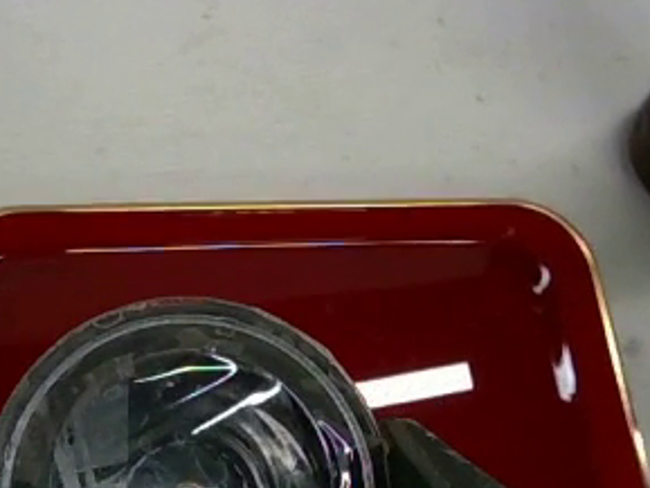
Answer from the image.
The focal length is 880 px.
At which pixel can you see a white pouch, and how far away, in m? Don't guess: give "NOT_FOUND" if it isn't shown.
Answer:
NOT_FOUND
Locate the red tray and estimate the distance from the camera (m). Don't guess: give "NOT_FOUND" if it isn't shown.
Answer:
(507, 309), 0.344 m
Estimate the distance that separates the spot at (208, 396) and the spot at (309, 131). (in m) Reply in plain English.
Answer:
About 0.234 m apart.
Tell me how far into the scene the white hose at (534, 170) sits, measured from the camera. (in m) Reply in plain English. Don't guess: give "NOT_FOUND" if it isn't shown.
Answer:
NOT_FOUND
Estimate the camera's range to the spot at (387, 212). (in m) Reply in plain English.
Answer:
About 0.336 m from the camera.
